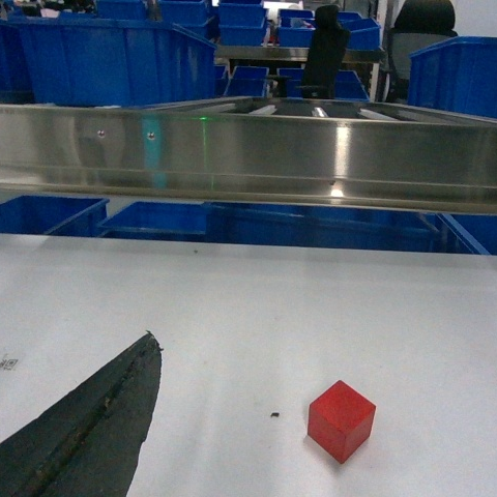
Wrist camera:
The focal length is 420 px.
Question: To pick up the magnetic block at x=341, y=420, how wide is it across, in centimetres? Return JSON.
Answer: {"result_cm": 4.5}

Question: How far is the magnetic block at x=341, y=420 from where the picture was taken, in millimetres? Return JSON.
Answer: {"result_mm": 294}

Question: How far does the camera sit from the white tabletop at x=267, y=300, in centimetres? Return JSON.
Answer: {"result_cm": 46.5}

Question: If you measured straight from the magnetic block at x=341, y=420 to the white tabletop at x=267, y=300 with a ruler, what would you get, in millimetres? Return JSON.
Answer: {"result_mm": 195}

